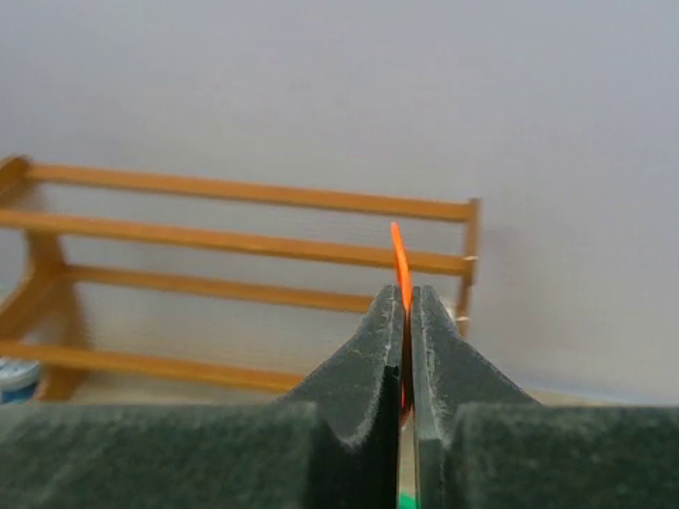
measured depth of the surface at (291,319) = 730 millimetres
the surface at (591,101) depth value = 547 millimetres
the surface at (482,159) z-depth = 615 millimetres
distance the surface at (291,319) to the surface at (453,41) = 363 millimetres
